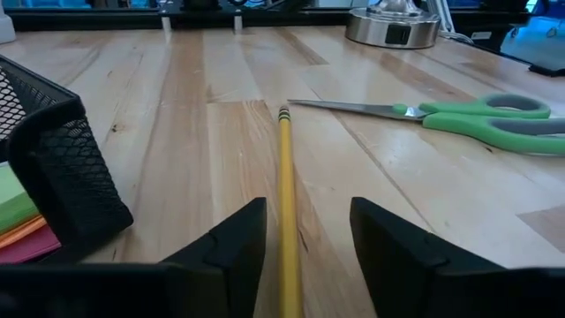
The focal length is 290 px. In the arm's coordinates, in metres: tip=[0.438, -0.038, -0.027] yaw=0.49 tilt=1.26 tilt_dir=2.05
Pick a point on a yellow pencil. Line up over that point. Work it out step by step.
Yellow pencil: pixel (287, 194)
Going straight down, the gripper lands at: (307, 237)
Offset right in the picture ≈ -0.008 m
Offset up in the picture ≈ 0.020 m
Picture right, in the arm's axes = (cos(yaw), sin(yaw)) = (cos(0.49), sin(0.49)) = (0.882, 0.471)
Picture up, in the arm's axes = (-sin(yaw), cos(yaw)) = (-0.471, 0.882)
Move = offset right · picture right + offset up · picture up = -0.008 · (0.882, 0.471) + 0.020 · (-0.471, 0.882) = (-0.016, 0.014) m
Target = tip + move = (0.438, -0.038) + (-0.016, 0.014) = (0.422, -0.024) m
Length of the move = √((-0.016)² + 0.014²) = 0.021 m
Lined up already (within 0.02 m)? 0.021 ≥ 0.02, so no
